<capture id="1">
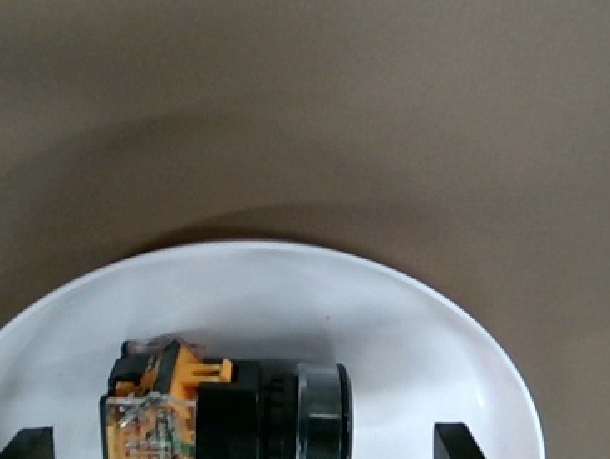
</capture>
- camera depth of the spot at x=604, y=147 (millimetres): 181
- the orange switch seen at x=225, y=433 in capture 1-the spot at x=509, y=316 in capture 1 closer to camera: orange switch seen at x=225, y=433 in capture 1
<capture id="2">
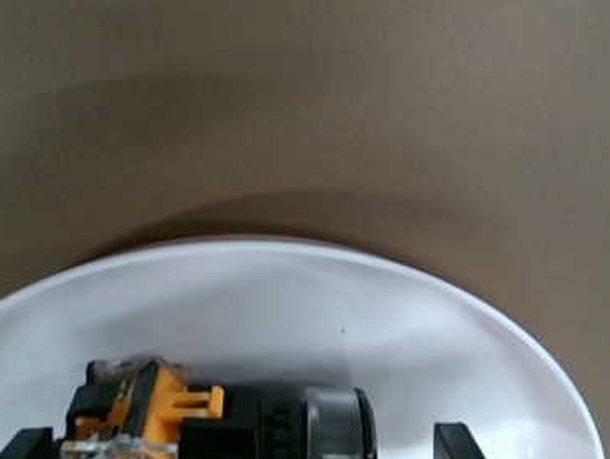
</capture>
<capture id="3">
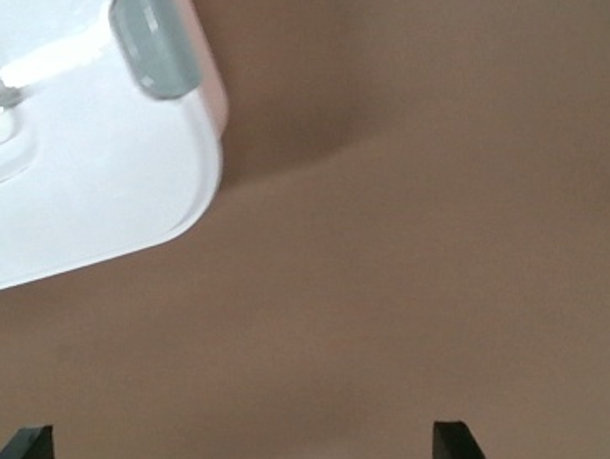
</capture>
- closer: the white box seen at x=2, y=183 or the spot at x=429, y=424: white box seen at x=2, y=183
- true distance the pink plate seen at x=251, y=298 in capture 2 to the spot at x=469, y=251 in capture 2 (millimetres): 52
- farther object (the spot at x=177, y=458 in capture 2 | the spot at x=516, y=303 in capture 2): spot at x=516, y=303 in capture 2
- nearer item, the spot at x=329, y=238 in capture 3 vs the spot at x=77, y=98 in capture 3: spot at x=77, y=98 in capture 3
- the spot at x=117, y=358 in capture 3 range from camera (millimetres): 658
